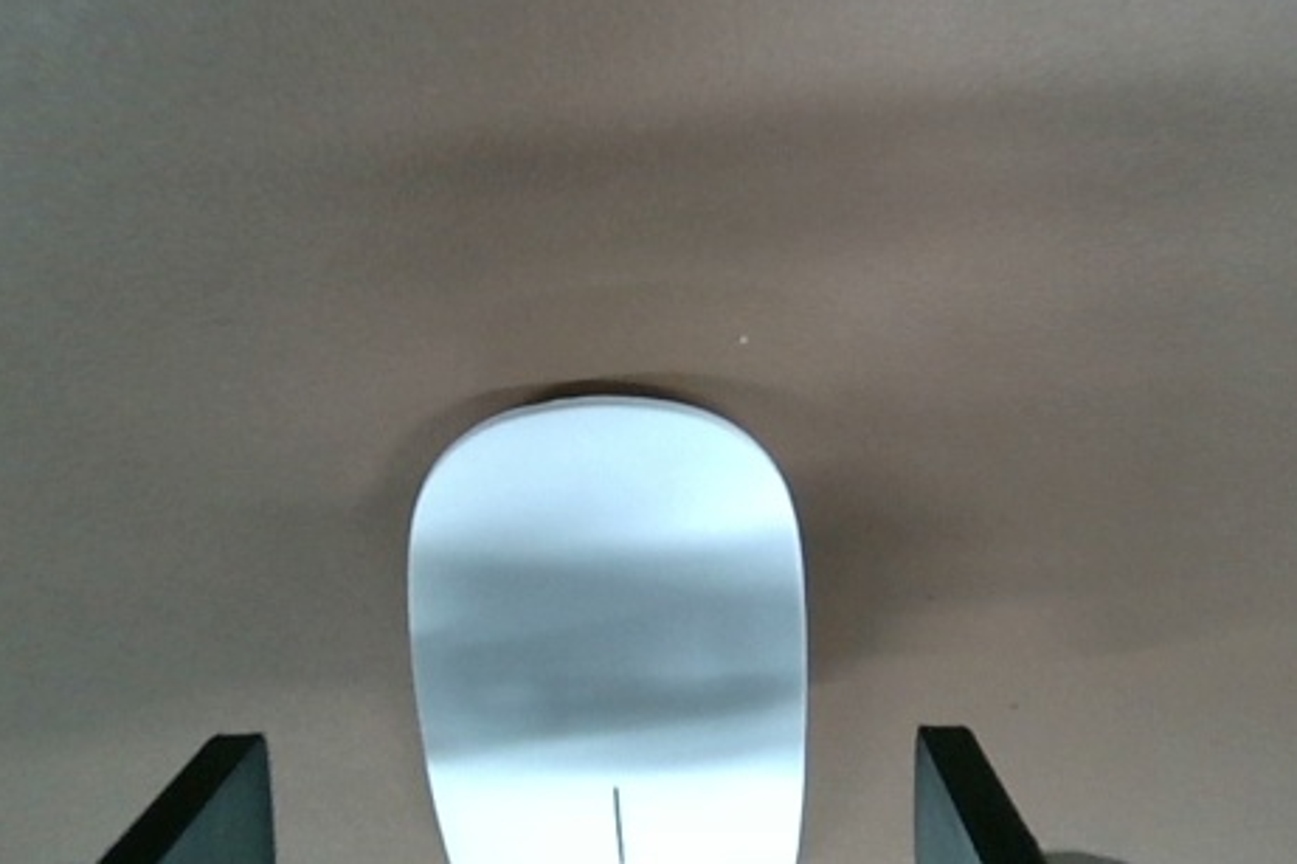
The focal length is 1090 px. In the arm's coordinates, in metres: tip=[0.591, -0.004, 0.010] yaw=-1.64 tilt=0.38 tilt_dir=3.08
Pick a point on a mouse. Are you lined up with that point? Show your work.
Mouse: at (609, 679)
Going straight down, the gripper lands at: (599, 741)
Error right in the picture: about 0.001 m
Error up in the picture: about 0.011 m
Picture right, in the arm's axes = (cos(yaw), sin(yaw)) = (cos(-1.64), sin(-1.64)) = (-0.069, -0.998)
Picture up, in the arm's axes = (-sin(yaw), cos(yaw)) = (0.998, -0.069)
Move = error right * picture right + error up * picture up = 0.001 * (-0.069, -0.998) + 0.011 * (0.998, -0.069) = (0.011, -0.002) m
Target = tip + move = (0.591, -0.004) + (0.011, -0.002) = (0.602, -0.006) m
Distance to move = sqrt(0.011^2 + (-0.002)^2) = 0.011 m
Lined up (within 0.02 m)? 0.011 < 0.02, so yes
